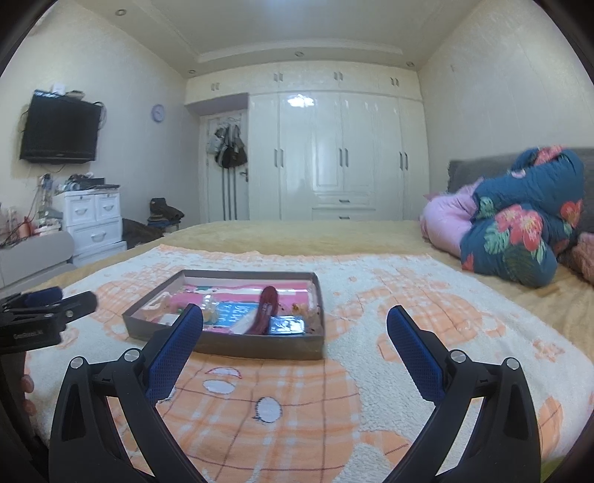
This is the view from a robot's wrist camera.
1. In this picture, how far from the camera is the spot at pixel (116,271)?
It's about 20.4 in away.
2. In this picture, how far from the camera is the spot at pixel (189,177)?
It's about 120.3 in away.
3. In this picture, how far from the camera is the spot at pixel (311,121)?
It's about 100.6 in away.
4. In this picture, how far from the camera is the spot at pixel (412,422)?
It's about 5.4 in away.
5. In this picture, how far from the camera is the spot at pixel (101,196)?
It's about 46.5 in away.
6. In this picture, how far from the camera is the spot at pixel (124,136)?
It's about 63.4 in away.
